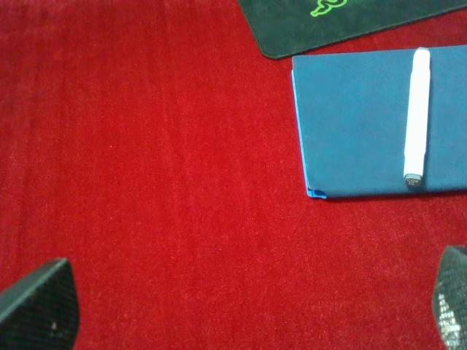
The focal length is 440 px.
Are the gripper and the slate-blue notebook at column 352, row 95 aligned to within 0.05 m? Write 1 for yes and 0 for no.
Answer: 0
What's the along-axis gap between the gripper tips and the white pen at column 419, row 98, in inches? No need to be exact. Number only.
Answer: 12
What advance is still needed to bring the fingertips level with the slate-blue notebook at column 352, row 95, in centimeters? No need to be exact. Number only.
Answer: 31
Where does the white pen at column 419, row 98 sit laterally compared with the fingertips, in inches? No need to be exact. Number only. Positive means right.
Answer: 6
